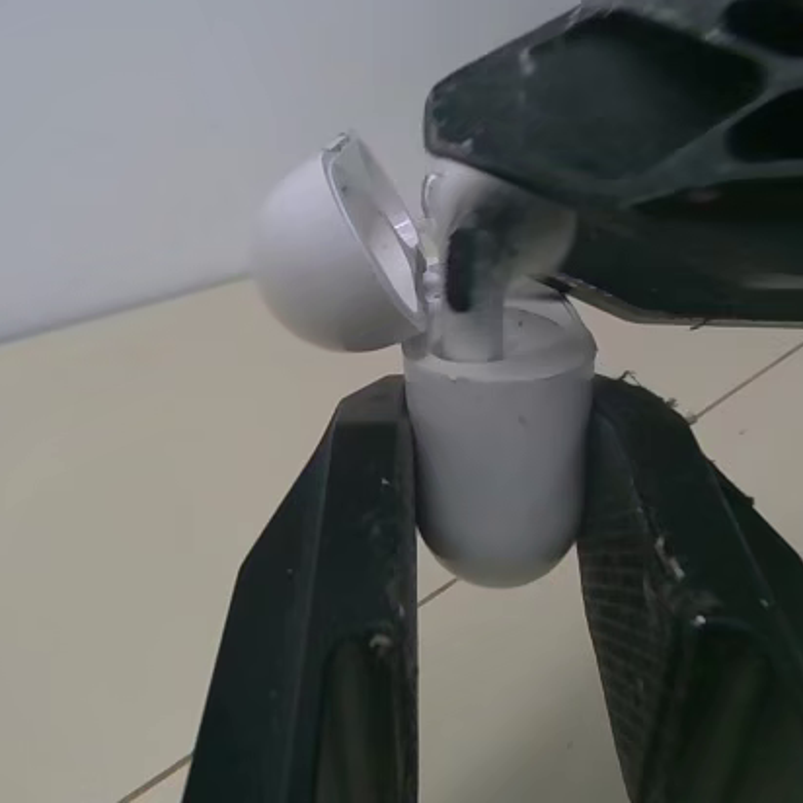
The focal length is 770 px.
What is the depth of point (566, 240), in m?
0.068
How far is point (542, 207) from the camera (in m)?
0.065
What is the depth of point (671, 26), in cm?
6.2
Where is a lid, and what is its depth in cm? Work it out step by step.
Pixel: (336, 252)
Endpoints: (286, 176), (393, 344)
Apparent span = sqrt((393 - 286)^2 + (344 - 176)^2) = 199 px
Actual span ≈ 1.9 cm
Distance from the camera = focal length * actual span / apparent span = 770 * 1.9 / 199 = 7.4 cm
